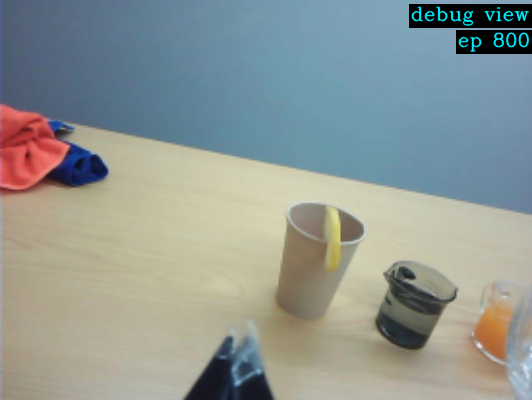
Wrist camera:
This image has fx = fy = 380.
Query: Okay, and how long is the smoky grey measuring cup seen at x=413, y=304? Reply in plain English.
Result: around 80 millimetres
